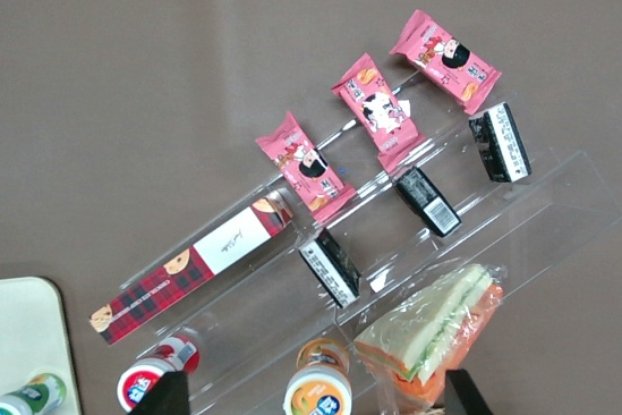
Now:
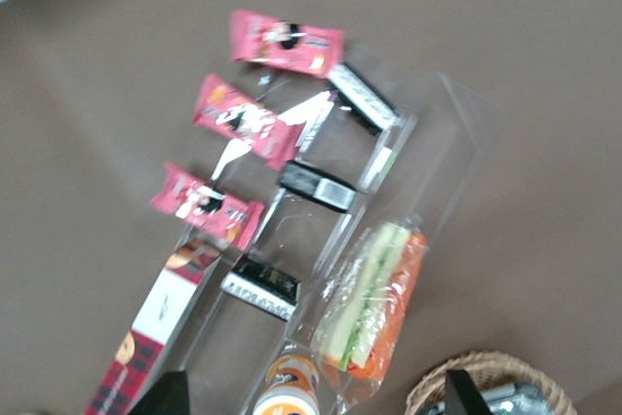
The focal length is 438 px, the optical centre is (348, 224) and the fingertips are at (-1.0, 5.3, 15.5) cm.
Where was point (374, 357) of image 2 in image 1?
[433, 380]
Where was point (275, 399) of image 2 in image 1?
[322, 376]
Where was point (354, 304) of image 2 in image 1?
[433, 324]
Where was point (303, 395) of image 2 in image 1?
[346, 383]
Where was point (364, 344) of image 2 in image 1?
[429, 364]
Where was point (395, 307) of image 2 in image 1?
[461, 344]
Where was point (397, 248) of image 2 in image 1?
[478, 290]
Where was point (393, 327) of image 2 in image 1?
[455, 360]
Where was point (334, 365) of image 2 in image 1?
[399, 372]
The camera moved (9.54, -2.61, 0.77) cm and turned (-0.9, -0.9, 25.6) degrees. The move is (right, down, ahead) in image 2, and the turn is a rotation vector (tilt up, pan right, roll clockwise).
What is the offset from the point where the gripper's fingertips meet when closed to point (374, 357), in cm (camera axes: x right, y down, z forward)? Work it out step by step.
Match in image 1: (433, 380)
Lens distortion: small
Corrected for the turn = (433, 380) rotated by (0.9, 0.9, -25.6) degrees = (497, 320)
Shift in x = 497 − 374 = 123 px
Pixels from centre = 497 − 348 = 149 px
Depth = (focal length × move right − pixels from centre × move ahead) / shift = (438 × 9.54 − 149 × 0.77) / 123 = (4178.52 − 114.73) / 123 = 4063.79 / 123 = 33.0 cm
Right of the camera = (x − centre x) × depth / focal length = (374 − 348) × 33.0 / 438 = 2.0 cm
Down from the camera = (y − centre y) × depth / focal length = (357 − 224) × 33.0 / 438 = 10.0 cm
From the fingertips = (right, down, depth) − fingertips = (2.0, 10.0, 33.0) − (-1.0, 5.3, 15.5) = (3.0, 4.7, 17.5) cm
Would the fingertips close on that exact spot? no
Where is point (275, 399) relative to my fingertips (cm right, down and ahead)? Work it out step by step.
Match in image 1: (322, 376)
Lens distortion: small
Corrected for the turn = (322, 376) rotated by (0.9, 0.9, -25.6) degrees = (395, 363)
Shift in x = 395 − 275 = 120 px
Pixels from centre = 395 − 348 = 47 px
Depth = (focal length × move right − pixels from centre × move ahead) / shift = (438 × 9.54 − 47 × 0.77) / 120 = (4178.52 − 36.19) / 120 = 4142.33 / 120 = 34.5 cm
Right of the camera = (x − centre x) × depth / focal length = (275 − 348) × 34.5 / 438 = -5.8 cm
Down from the camera = (y − centre y) × depth / focal length = (399 − 224) × 34.5 / 438 = 13.8 cm
From the fingertips = (right, down, depth) − fingertips = (-5.8, 13.8, 34.5) − (-1.0, 5.3, 15.5) = (-4.8, 8.5, 19.0) cm
Would the fingertips close on that exact spot? no
